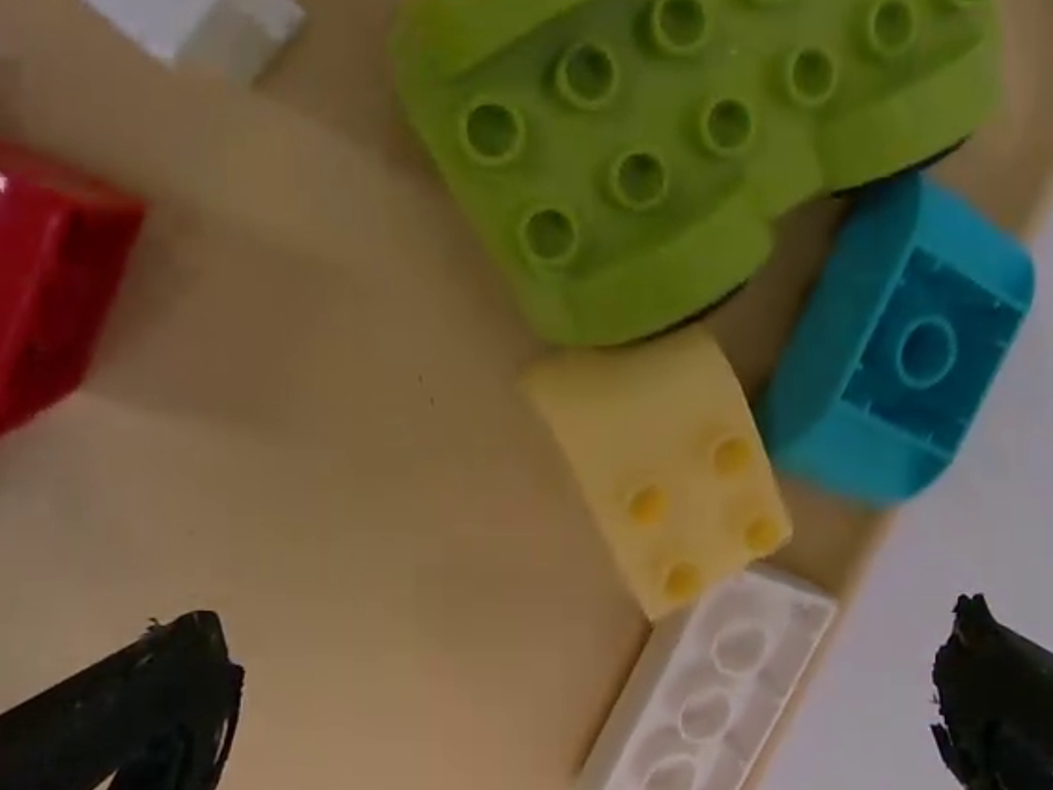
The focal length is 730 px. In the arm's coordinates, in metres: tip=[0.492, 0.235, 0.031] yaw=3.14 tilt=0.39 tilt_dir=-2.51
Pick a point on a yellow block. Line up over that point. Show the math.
Yellow block: at (659, 460)
Spot straight below the gripper: (503, 521)
Offset right in the picture ≈ 0.022 m
Offset up in the picture ≈ 0.016 m
Picture right, in the arm's axes = (cos(yaw), sin(yaw)) = (cos(3.14), sin(3.14)) = (-1.000, 0.002)
Picture up, in the arm's axes = (-sin(yaw), cos(yaw)) = (-0.002, -1.000)
Move = offset right · picture right + offset up · picture up = 0.022 · (-1.000, 0.002) + 0.016 · (-0.002, -1.000) = (-0.022, -0.016) m
New position = tip + move = (0.492, 0.235) + (-0.022, -0.016) = (0.470, 0.219) m
Length of the move = √((-0.022)² + (-0.016)²) = 0.027 m
Lined up before moving (within 0.02 m)? 0.027 ≥ 0.02, so no
